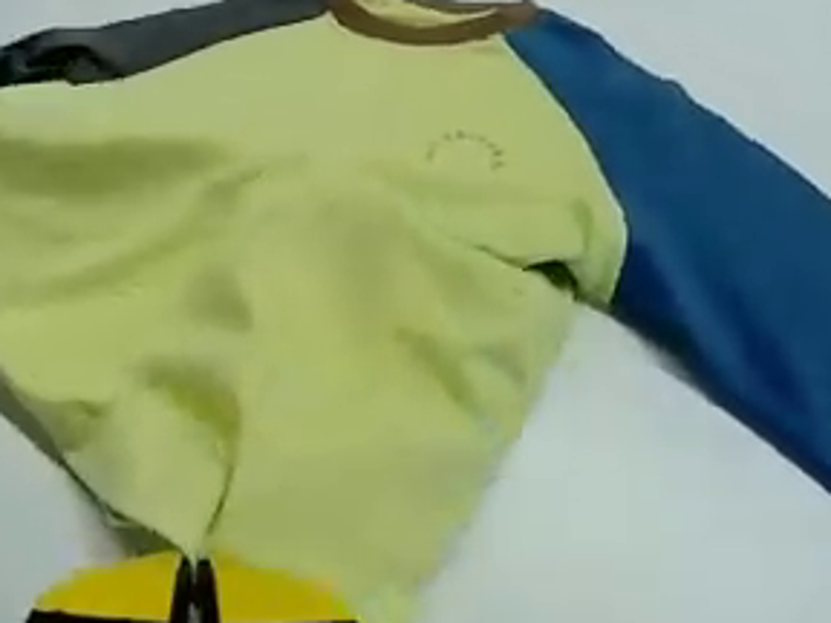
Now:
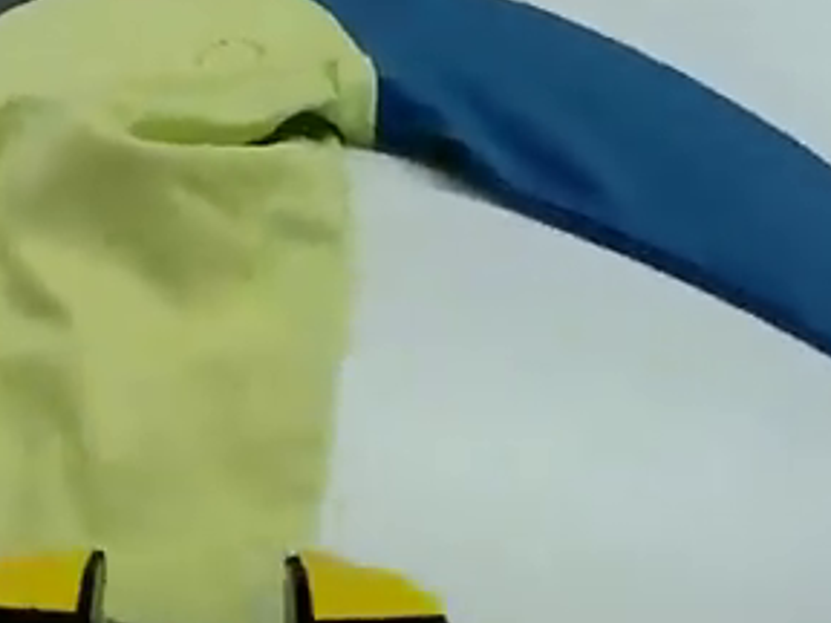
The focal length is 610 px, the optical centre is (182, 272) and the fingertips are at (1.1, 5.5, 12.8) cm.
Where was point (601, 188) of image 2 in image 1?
[805, 401]
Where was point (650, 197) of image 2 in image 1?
out of view
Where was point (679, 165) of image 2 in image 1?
out of view
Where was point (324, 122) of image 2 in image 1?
[566, 274]
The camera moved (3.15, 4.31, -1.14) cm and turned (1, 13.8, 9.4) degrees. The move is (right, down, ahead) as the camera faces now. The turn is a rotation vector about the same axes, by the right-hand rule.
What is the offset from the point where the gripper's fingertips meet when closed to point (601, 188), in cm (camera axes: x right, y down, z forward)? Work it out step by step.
In image 1: (805, 401)
Lens distortion: too large to triangulate
Estimated depth ≈ 17.6 cm
Right of the camera ≈ 14.7 cm
Down from the camera ≈ -2.9 cm
From the fingertips = (right, down, depth) − fingertips = (14.7, -2.9, 17.6) − (1.1, 5.5, 12.8) = (13.6, -8.4, 4.8) cm
Between the fingers? no
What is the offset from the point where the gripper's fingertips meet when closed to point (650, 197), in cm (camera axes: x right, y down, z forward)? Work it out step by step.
In image 1: out of view, so can't triangulate
Estimated depth ≈ 16.8 cm
Right of the camera ≈ 16.6 cm
Down from the camera ≈ -2.6 cm
From the fingertips = (right, down, depth) − fingertips = (16.6, -2.6, 16.8) − (1.1, 5.5, 12.8) = (15.5, -8.1, 4.0) cm
Between the fingers? no
